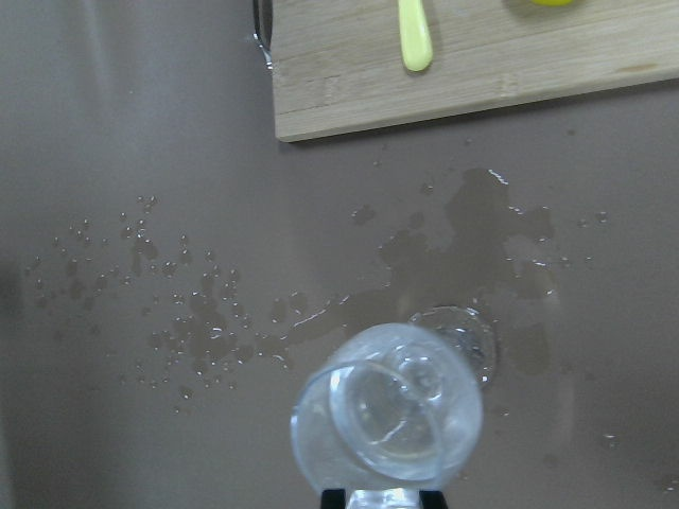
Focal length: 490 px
Check if the surface at 373,134 is closer to camera than the surface at 615,225.
No
Check if the surface at 643,233 is closer to camera than the surface at 261,101.
Yes
Check if the surface at 572,47 is closer to camera than the surface at 275,325.
Yes
Estimate how far from the lens the surface at 567,157 is. I need it in meters.
0.344 m
